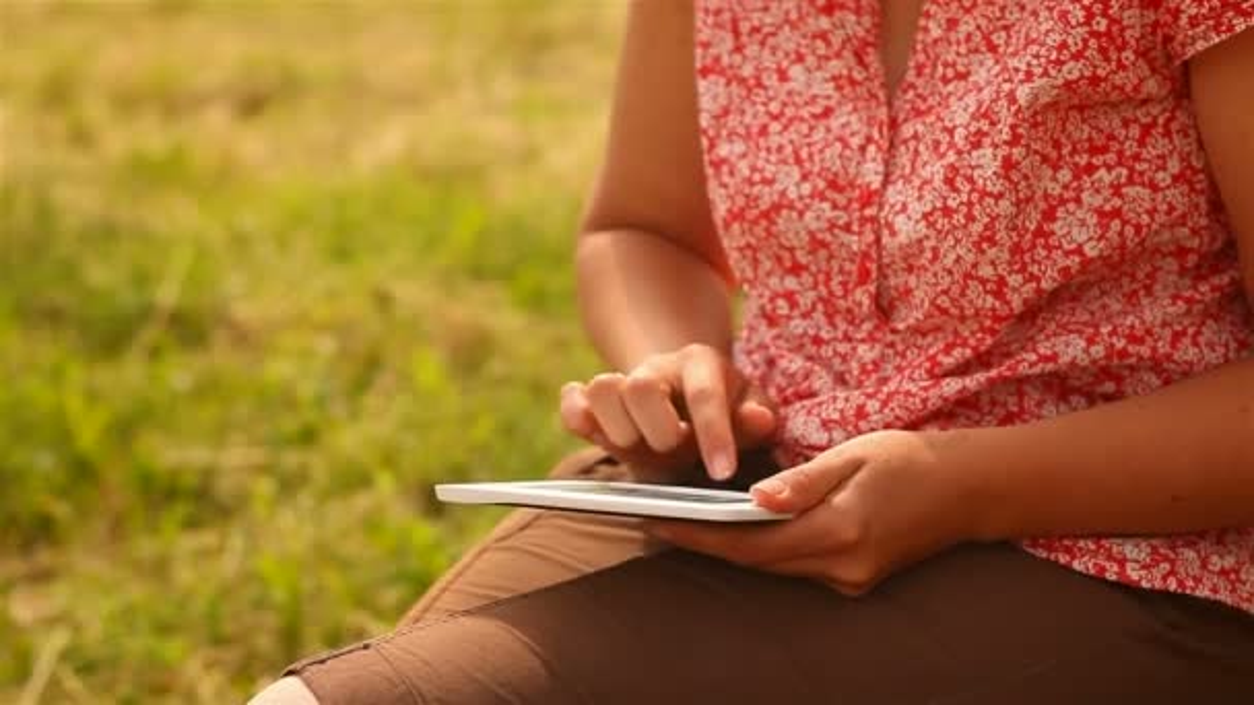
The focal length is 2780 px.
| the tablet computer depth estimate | 1.53 m |
